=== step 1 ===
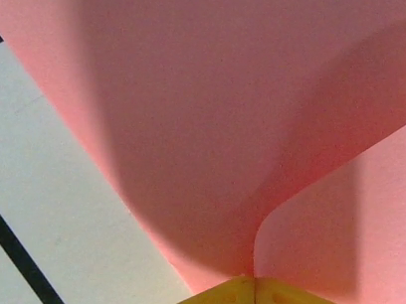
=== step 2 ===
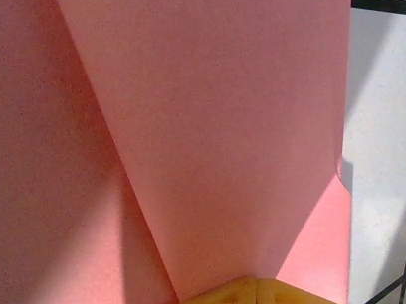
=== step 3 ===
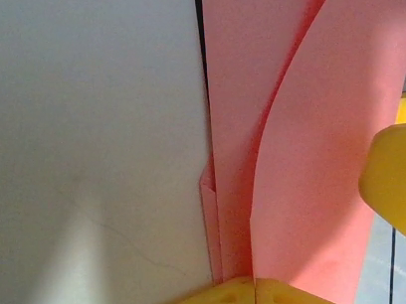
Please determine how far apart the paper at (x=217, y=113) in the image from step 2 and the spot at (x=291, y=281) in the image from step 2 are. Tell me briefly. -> Around 5 cm, point to point.
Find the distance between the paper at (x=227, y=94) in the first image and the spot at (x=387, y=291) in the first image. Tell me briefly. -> approx 7 cm
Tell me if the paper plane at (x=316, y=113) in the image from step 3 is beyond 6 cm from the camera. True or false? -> true
